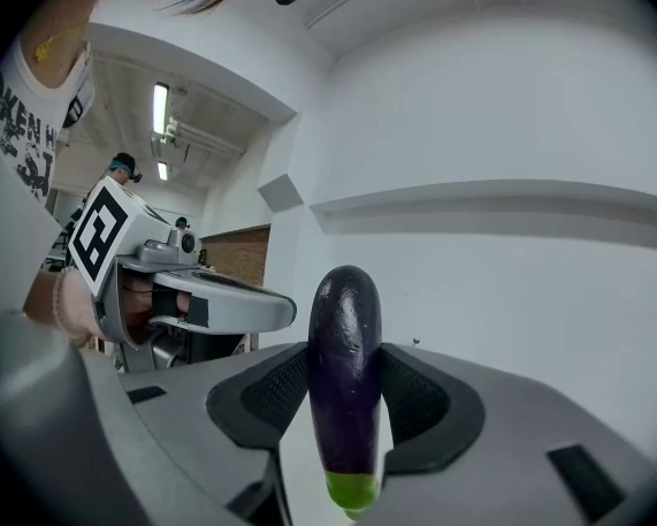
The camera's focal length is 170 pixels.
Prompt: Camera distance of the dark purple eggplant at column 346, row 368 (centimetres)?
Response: 9 centimeters

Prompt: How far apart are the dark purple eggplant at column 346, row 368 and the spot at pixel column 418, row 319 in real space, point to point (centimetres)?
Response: 76 centimeters

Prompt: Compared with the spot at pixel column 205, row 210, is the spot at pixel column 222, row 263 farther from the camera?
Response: no

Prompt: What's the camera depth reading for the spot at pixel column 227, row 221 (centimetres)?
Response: 268 centimeters

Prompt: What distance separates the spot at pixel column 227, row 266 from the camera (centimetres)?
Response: 287 centimeters

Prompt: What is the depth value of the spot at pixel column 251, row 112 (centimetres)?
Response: 212 centimeters

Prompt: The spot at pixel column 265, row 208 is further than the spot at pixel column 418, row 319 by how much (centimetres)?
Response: 97 centimeters

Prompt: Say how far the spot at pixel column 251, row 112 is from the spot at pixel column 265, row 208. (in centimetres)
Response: 197 centimeters

